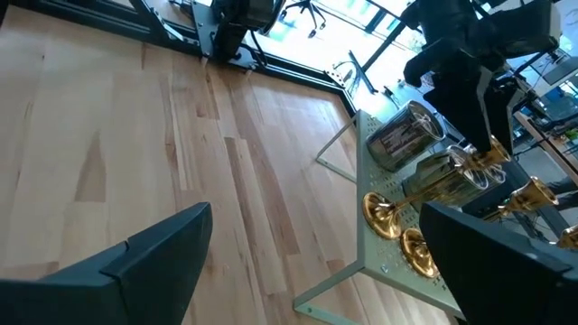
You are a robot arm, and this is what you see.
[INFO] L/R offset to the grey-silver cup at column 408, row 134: Right by 15 cm.
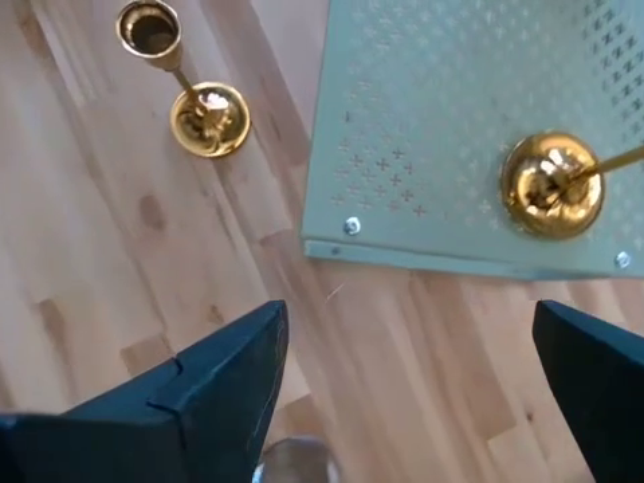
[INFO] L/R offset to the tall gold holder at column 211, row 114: Left by 15 cm.
